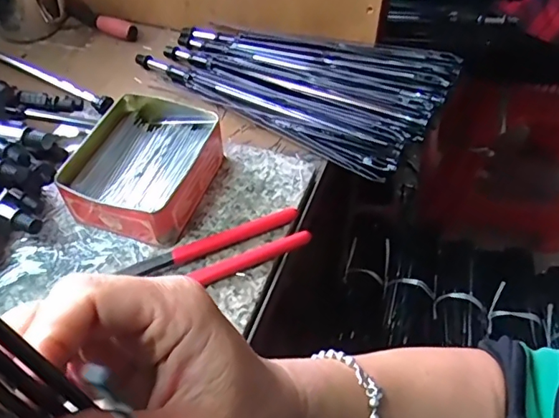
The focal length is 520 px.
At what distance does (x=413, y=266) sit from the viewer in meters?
1.053

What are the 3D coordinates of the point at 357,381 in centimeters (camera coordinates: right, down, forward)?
(3.7, 8.2, 24.7)

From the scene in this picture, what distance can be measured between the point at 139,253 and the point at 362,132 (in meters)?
0.222

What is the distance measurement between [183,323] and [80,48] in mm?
560

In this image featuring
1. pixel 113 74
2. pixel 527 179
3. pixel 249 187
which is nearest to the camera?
pixel 249 187

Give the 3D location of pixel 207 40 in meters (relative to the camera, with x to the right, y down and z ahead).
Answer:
(-0.085, -0.199, 0.610)

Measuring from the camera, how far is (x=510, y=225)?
1508 mm

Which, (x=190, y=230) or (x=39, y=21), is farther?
(x=39, y=21)

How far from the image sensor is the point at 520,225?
1486mm

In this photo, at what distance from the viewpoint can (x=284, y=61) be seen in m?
0.547

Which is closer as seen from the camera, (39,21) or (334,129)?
(334,129)

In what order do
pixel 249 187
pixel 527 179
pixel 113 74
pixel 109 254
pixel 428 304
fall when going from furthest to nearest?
1. pixel 527 179
2. pixel 428 304
3. pixel 113 74
4. pixel 249 187
5. pixel 109 254

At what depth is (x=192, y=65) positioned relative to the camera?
587mm

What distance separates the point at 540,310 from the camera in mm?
1030

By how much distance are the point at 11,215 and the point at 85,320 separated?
0.794 ft

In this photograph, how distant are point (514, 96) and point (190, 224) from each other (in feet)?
2.540

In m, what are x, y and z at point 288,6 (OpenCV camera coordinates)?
(0.010, -0.227, 0.576)

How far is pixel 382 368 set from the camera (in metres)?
0.263

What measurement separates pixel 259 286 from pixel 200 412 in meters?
0.229

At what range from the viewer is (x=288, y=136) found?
0.511 metres

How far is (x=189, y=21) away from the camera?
635 millimetres

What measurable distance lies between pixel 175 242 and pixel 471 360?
23.9 centimetres

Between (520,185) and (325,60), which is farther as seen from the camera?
(520,185)
